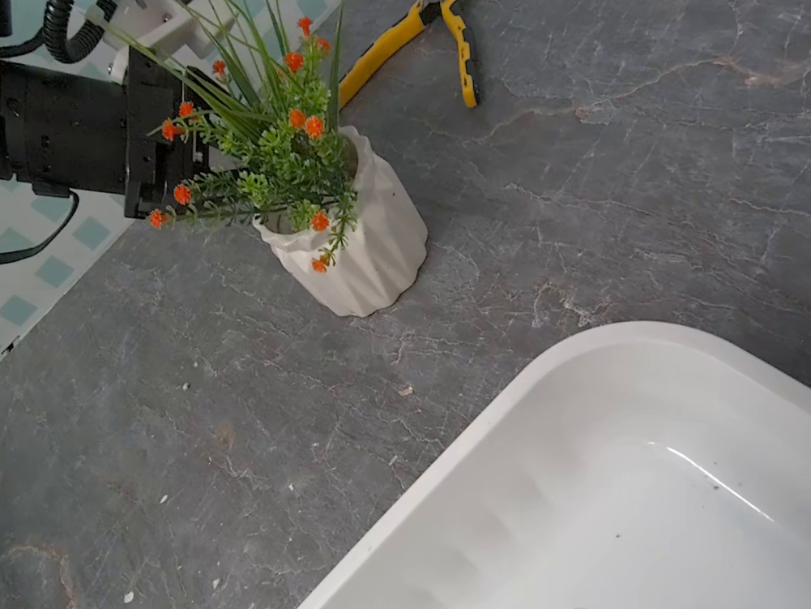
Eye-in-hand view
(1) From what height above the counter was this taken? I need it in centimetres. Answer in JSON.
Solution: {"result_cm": 26.4}
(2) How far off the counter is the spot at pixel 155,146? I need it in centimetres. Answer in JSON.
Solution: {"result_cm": 14.5}
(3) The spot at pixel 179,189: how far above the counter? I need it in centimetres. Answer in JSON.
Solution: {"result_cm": 12.8}
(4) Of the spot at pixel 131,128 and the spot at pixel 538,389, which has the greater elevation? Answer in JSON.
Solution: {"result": "spot at pixel 131,128"}
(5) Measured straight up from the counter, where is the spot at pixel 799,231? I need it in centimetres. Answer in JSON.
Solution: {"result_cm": 0.0}
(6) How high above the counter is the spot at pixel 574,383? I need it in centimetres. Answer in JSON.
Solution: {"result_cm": 6.9}
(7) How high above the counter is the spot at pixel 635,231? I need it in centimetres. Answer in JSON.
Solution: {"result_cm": 0.0}
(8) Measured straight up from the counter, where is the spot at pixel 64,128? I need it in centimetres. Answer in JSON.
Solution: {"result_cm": 17.3}
